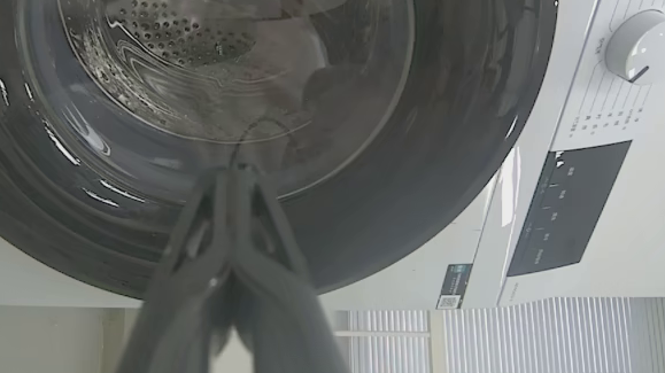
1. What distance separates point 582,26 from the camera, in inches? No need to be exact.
Approximately 18 in.
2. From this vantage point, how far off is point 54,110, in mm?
Approximately 441 mm.
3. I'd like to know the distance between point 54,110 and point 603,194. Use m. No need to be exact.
Approximately 0.51 m.
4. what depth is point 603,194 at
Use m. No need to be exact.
Approximately 0.58 m.
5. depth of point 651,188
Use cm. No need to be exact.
Approximately 59 cm.
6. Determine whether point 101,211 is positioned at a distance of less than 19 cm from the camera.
No.
